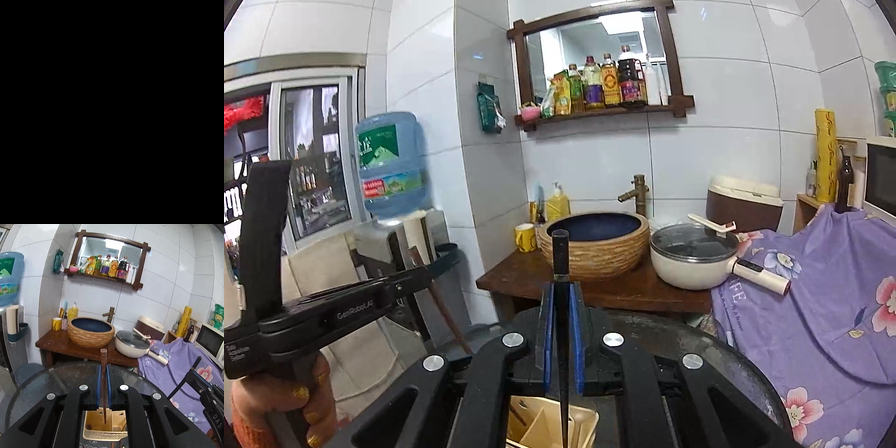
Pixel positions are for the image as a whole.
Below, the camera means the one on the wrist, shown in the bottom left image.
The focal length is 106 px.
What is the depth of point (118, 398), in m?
0.069
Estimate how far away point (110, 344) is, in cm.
91.5
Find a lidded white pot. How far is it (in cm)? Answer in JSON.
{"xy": [132, 344], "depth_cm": 70.6}
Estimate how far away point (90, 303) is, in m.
1.010
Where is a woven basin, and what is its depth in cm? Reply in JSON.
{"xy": [90, 332], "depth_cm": 68.2}
